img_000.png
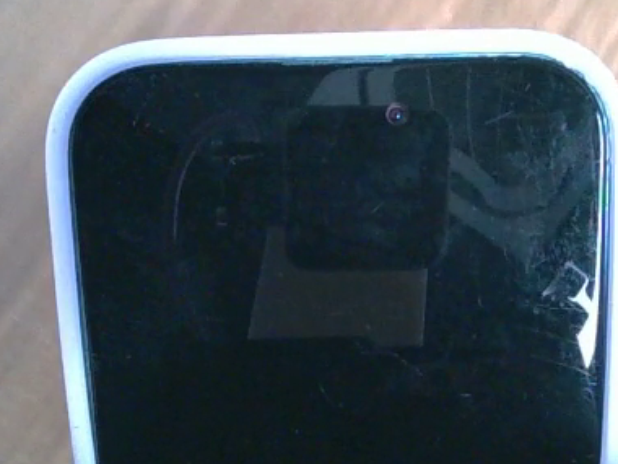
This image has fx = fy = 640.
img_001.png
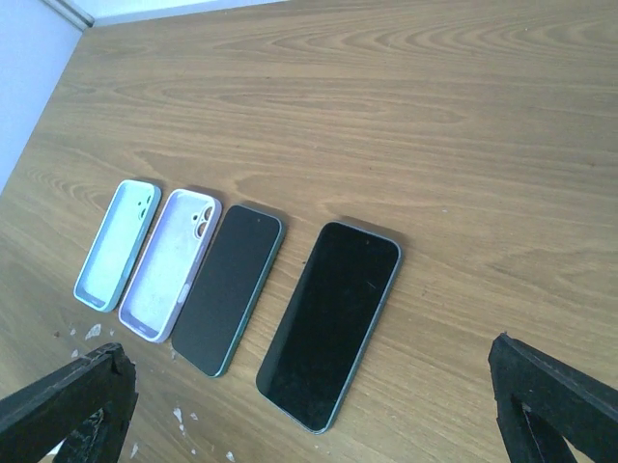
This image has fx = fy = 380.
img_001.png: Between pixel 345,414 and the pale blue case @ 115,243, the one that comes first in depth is pixel 345,414.
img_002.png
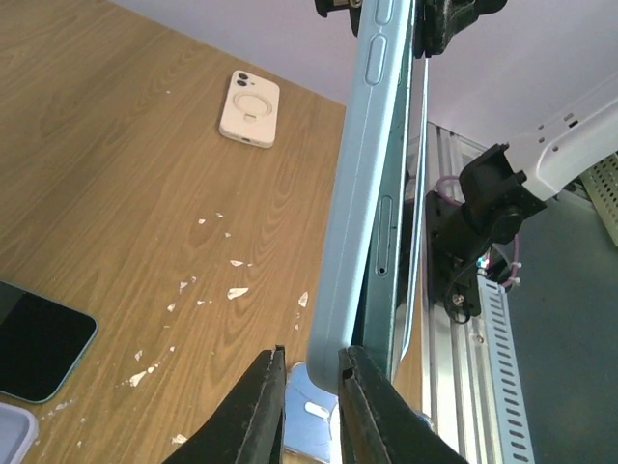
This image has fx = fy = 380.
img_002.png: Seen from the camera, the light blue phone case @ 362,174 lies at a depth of 4 inches.
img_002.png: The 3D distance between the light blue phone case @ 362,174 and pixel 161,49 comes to 23 inches.
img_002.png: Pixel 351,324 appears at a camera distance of 4 inches.
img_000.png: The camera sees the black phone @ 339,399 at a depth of 3 inches.
